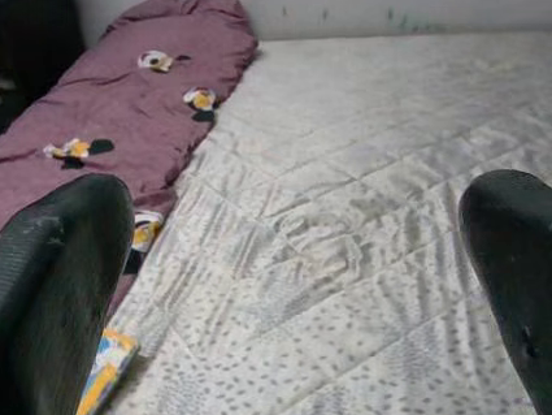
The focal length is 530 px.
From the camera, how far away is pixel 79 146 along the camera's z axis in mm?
989

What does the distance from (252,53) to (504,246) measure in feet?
4.33

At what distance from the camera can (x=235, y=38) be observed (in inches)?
52.84

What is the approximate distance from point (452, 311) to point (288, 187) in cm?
33.1

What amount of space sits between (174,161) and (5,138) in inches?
16.31

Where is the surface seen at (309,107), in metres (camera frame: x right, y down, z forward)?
(0.069, -0.207, 1.086)

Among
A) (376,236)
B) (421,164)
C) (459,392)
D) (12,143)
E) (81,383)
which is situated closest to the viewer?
(81,383)

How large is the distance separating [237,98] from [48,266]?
3.692ft

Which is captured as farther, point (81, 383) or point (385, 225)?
point (385, 225)

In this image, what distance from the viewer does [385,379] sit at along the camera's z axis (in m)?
0.54

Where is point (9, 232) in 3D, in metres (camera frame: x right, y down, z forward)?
(-0.036, 0.003, 0.072)

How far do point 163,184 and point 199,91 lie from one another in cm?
33.2

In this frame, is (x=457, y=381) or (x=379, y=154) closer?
(x=457, y=381)

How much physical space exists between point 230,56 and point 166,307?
80.9 centimetres

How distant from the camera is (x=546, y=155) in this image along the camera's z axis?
84.9 cm

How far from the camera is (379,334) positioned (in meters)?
0.58

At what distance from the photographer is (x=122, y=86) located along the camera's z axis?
1.21 metres

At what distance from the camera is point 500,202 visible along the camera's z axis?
0.293ft

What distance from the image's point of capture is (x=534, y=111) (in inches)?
38.71

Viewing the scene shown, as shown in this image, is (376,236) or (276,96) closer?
(376,236)

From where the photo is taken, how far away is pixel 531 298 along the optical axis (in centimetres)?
8.1

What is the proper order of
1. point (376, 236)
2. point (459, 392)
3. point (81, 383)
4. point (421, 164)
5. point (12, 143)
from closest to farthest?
point (81, 383), point (459, 392), point (376, 236), point (421, 164), point (12, 143)

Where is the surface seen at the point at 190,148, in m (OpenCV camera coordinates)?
(-0.158, -0.108, 0.969)
